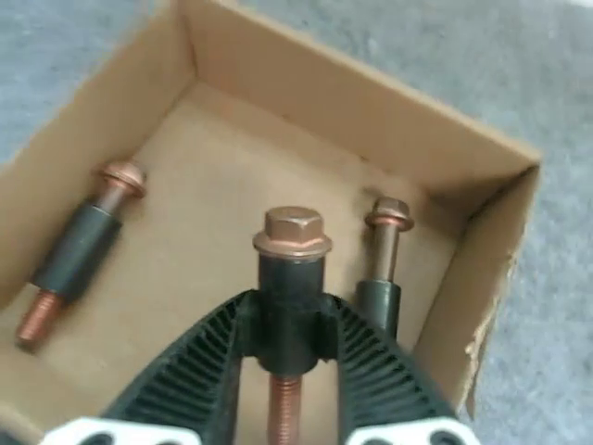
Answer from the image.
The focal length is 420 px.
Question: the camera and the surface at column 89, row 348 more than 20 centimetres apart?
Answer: no

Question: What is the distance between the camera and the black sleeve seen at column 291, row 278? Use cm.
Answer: about 10.9 centimetres

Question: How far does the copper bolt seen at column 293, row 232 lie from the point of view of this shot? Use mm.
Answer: about 108 millimetres

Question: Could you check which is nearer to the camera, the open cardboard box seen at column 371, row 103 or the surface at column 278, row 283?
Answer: the surface at column 278, row 283

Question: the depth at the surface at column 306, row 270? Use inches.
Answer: about 4.3 inches

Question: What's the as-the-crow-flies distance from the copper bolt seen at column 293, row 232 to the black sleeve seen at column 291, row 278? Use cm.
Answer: about 1.2 centimetres

